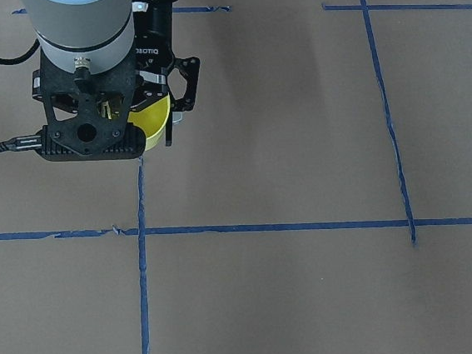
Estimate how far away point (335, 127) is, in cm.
92.2
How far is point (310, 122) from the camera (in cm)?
92.1
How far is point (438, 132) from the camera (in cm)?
92.0
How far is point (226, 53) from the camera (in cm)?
96.8
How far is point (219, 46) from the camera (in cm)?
97.1
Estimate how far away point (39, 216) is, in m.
0.840
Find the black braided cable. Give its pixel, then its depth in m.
(22, 142), 0.446 m
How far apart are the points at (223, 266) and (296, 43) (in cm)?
40.9
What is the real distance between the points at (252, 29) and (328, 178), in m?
0.295
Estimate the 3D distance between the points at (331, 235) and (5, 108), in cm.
53.7
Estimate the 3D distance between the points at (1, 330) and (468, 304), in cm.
64.9
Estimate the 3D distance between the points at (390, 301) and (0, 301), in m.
0.543
